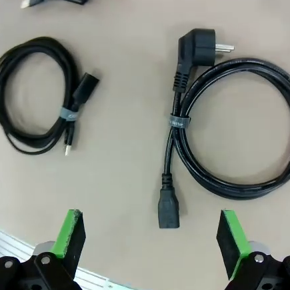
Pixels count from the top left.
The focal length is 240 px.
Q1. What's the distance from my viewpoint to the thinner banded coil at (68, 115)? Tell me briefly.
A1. 254mm.

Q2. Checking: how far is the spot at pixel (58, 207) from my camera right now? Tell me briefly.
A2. Roughly 302mm.

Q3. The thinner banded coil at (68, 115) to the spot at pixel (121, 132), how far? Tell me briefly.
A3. About 61mm, straight-line.

